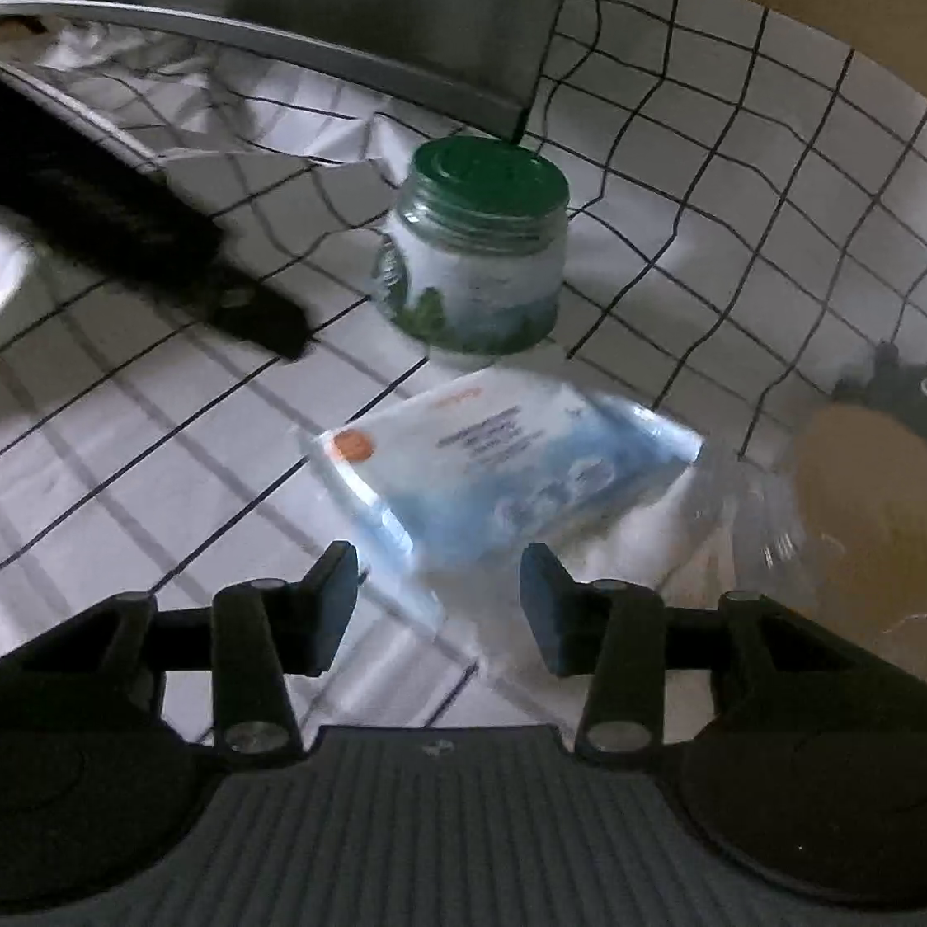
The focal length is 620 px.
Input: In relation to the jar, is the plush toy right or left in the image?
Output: Right
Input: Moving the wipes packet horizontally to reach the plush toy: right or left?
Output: Right
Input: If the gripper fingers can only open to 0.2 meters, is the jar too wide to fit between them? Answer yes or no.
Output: No
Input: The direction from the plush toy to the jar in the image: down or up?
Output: Up
